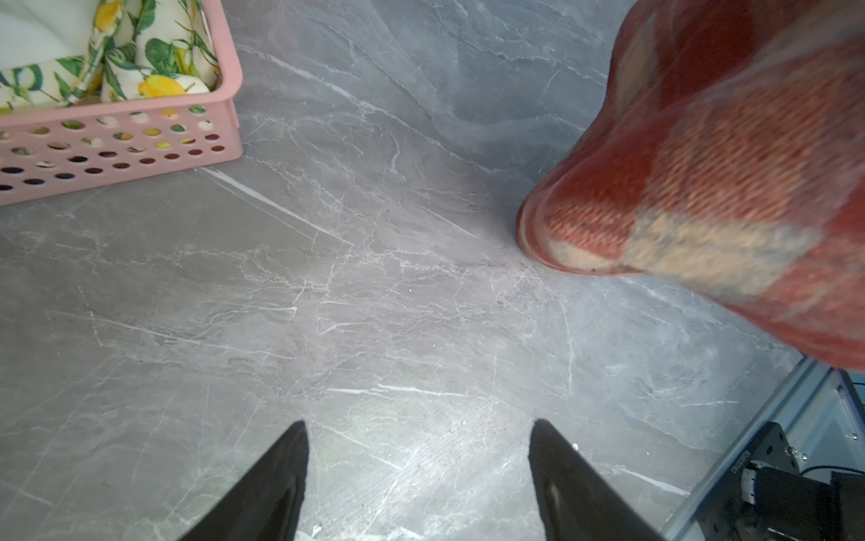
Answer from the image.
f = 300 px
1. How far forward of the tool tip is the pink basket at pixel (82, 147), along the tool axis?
Around 13.0 cm to go.
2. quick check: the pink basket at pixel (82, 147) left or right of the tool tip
It's left for the pink basket at pixel (82, 147).
